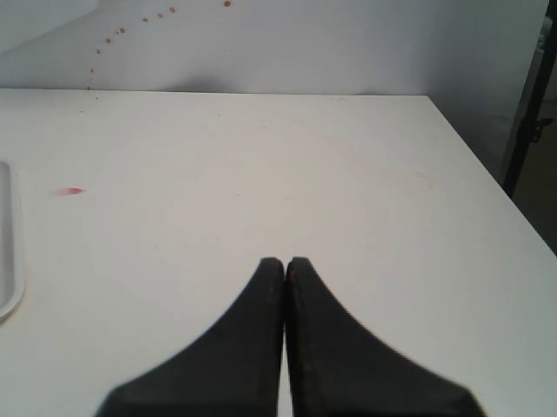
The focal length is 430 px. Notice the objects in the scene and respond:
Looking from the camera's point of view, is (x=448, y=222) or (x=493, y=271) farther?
(x=448, y=222)

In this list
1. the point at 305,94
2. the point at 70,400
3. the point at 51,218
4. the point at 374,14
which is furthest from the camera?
the point at 305,94

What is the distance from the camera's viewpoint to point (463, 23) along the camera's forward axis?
655mm

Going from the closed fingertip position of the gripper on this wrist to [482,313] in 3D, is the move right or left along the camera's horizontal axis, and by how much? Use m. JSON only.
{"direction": "right", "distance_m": 0.158}

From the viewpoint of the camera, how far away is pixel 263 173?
0.505m

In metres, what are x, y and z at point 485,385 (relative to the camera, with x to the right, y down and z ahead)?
(0.137, 0.128, 0.285)

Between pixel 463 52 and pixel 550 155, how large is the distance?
30.6 centimetres

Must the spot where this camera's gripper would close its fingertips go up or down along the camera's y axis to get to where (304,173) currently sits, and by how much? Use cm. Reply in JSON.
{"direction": "up", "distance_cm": 5.5}

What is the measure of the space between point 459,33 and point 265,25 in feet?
0.975

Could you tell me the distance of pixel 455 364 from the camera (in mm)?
298

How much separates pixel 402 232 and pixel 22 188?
399mm

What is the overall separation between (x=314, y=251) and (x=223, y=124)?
29.2 cm

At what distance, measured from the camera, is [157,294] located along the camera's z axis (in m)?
0.343

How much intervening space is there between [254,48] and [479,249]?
45.9 centimetres

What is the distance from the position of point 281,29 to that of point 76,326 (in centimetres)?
51.9

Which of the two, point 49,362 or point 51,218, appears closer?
point 49,362

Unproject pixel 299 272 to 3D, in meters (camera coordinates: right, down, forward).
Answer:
(0.005, 0.020, 0.106)

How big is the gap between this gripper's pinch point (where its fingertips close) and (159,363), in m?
0.208

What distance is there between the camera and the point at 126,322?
320 mm

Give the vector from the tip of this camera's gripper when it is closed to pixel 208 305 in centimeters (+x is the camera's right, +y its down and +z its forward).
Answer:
(-5.6, 5.5, 21.5)

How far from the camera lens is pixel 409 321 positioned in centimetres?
32.8

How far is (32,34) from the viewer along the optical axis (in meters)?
0.647

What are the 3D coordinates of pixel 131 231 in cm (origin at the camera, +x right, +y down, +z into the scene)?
(-13.9, 3.8, 40.9)

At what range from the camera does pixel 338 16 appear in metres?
0.658

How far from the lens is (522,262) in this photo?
0.387 m

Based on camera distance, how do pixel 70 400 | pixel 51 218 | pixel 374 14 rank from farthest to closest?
pixel 374 14 > pixel 51 218 > pixel 70 400
